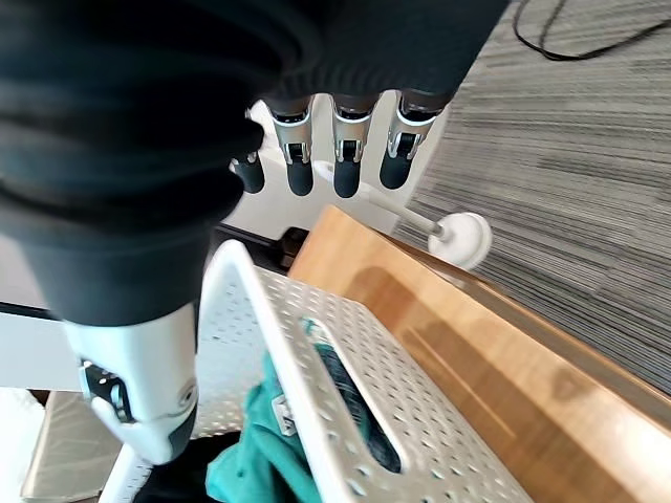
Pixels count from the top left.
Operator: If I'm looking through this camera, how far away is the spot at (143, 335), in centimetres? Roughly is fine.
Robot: 7
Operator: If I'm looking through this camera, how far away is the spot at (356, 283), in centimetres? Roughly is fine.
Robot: 37
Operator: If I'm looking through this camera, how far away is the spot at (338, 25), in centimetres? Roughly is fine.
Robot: 7
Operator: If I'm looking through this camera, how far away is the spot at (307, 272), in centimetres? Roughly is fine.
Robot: 45
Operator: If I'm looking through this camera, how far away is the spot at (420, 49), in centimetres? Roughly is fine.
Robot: 8
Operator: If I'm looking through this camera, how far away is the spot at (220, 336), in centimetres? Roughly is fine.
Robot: 30
